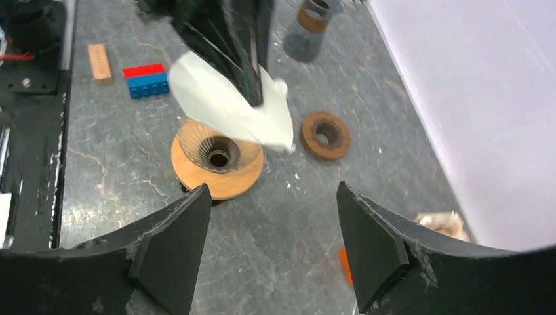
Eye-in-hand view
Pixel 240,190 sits 36.1 centimetres from the camera.
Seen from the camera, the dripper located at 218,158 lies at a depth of 39.4 centimetres.
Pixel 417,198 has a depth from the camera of 56.4 centimetres.
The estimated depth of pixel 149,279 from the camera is 7.8 centimetres.
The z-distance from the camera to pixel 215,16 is 18.4 centimetres.
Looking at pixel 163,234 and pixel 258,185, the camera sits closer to pixel 163,234.
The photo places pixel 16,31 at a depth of 40.5 centimetres.
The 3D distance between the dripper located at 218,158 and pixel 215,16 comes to 23.3 centimetres.
